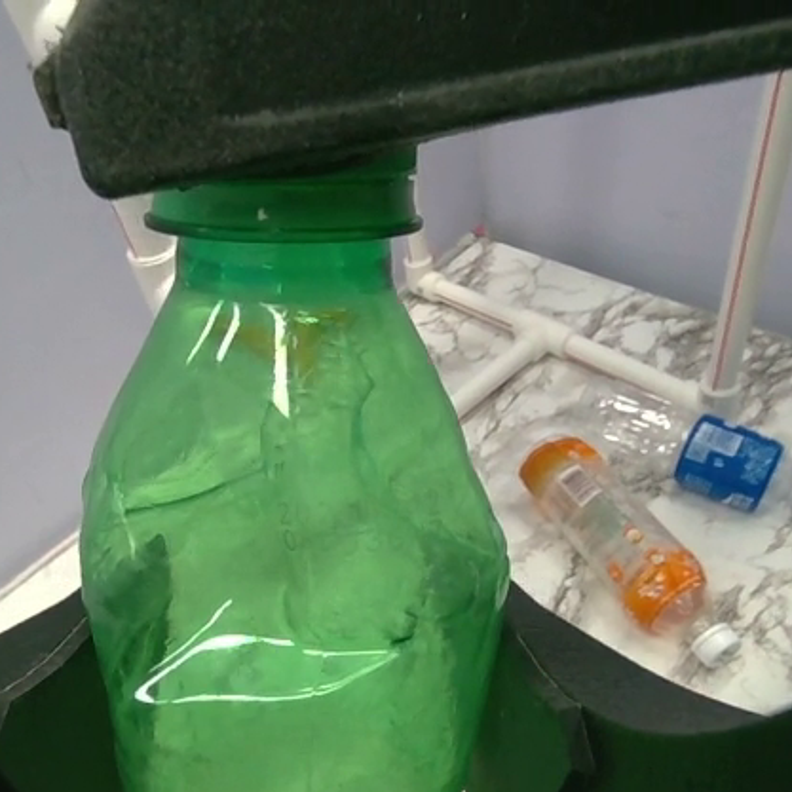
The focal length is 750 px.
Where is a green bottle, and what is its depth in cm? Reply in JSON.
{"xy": [295, 570], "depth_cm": 8.3}
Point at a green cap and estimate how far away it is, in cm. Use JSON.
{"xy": [359, 200], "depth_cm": 7.9}
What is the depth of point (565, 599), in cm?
60.1
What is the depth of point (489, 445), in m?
0.729
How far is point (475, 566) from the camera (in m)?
0.093
